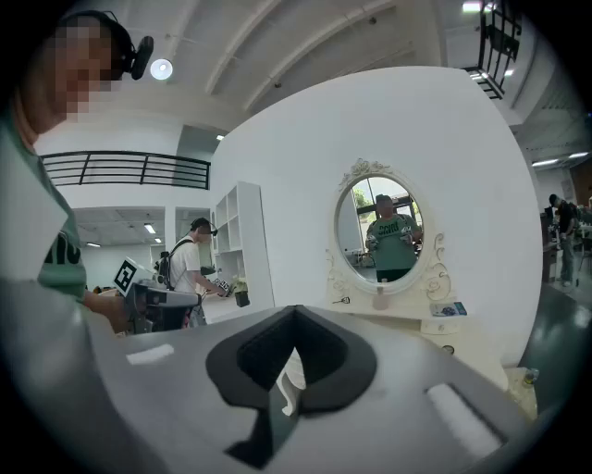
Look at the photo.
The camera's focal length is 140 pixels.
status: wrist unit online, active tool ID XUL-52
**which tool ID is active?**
XUL-52

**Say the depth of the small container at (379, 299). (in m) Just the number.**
0.601

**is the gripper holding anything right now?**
No, the gripper doesn't appear to be holding anything.

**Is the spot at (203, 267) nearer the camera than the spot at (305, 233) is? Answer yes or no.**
no

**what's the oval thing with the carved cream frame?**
a mirror

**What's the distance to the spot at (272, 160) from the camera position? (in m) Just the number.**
1.279

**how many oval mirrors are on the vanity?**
There is one oval mirror.

